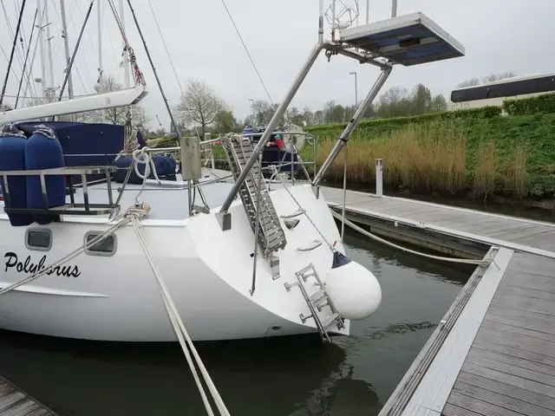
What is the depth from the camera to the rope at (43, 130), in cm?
389.7
